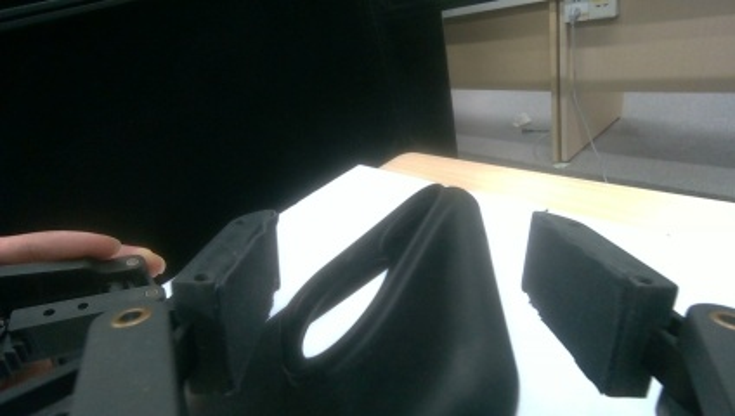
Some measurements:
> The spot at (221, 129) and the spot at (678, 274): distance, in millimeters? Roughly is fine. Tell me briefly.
Close to 1123 mm.
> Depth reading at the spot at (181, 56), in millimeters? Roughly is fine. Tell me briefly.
1013 mm or so.
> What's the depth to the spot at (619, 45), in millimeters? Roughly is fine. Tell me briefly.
1296 mm or so.
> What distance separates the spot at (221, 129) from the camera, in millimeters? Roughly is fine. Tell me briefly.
Roughly 1128 mm from the viewpoint.
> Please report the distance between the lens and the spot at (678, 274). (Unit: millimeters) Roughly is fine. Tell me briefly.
Maybe 265 mm.
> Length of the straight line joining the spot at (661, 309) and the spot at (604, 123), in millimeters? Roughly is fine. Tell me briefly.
Just about 2047 mm.
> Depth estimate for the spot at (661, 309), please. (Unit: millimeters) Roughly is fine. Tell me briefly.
68 mm from the camera.
